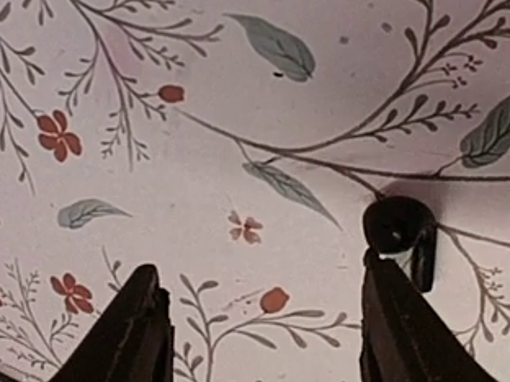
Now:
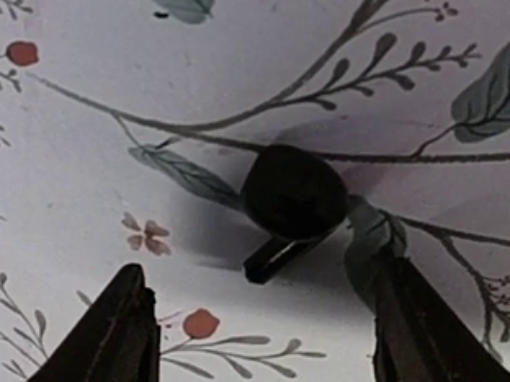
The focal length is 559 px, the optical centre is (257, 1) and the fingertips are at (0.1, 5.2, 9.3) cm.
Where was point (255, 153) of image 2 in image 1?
[331, 169]
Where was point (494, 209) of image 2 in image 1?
[487, 216]
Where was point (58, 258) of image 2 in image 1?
[169, 247]
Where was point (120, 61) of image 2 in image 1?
[245, 103]
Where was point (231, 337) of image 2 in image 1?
[295, 311]
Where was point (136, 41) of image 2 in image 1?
[258, 91]
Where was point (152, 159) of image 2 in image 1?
[259, 171]
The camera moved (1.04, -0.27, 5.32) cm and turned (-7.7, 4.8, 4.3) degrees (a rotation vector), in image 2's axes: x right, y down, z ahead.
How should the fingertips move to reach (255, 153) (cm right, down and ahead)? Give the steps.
In image 1: (331, 169)
Lens distortion: too large to triangulate
Depth by eye ≈ 9.6 cm
Right of the camera = (x - centre x) × depth / focal length = (255 - 257) × 9.6 / 559 = 0.0 cm
Down from the camera = (y - centre y) × depth / focal length = (153 - 1) × 9.6 / 559 = 2.6 cm
Offset = (right, down, depth) - fingertips = (0.0, 2.6, 9.6) - (0.1, 5.2, 9.3) = (-0.1, -2.6, 0.3) cm
Would the fingertips close on that exact spot? no
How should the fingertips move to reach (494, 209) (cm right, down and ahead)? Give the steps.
In image 1: (487, 216)
Lens distortion: too large to triangulate
Depth by eye ≈ 8.7 cm
Right of the camera ≈ 4.1 cm
Down from the camera ≈ 3.6 cm
Offset = (right, down, depth) - fingertips = (4.1, 3.6, 8.7) - (0.1, 5.2, 9.3) = (4.0, -1.6, -0.6) cm
Would the fingertips close on that exact spot? maybe
